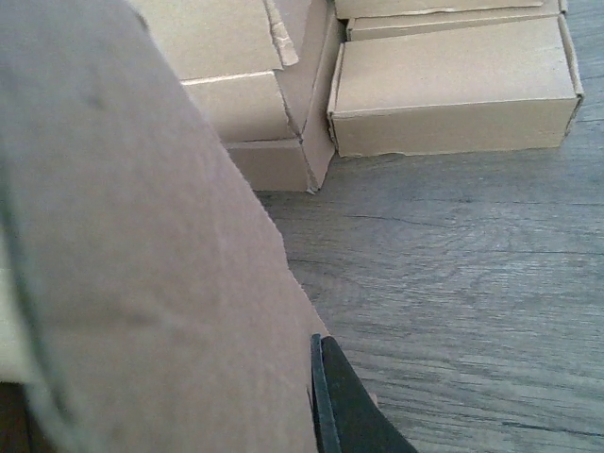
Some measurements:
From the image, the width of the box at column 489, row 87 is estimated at 4.1 inches.
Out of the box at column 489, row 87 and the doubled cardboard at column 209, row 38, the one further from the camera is the box.
